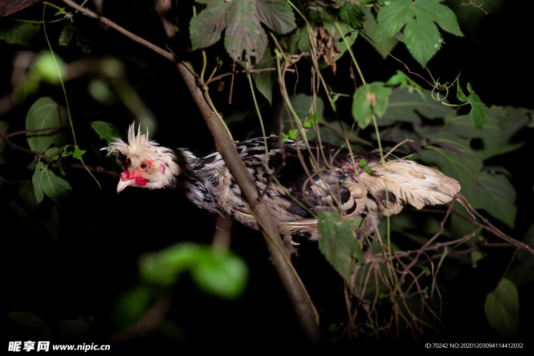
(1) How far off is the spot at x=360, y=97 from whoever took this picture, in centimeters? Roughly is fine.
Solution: About 36cm.
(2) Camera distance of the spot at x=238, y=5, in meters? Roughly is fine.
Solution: About 0.41m.
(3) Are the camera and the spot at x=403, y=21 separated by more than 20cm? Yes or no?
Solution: Yes.
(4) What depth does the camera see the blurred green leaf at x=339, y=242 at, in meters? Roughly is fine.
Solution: About 0.38m.
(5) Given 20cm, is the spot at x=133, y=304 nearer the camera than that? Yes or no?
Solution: No.
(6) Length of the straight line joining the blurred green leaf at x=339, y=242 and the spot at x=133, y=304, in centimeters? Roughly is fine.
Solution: About 21cm.
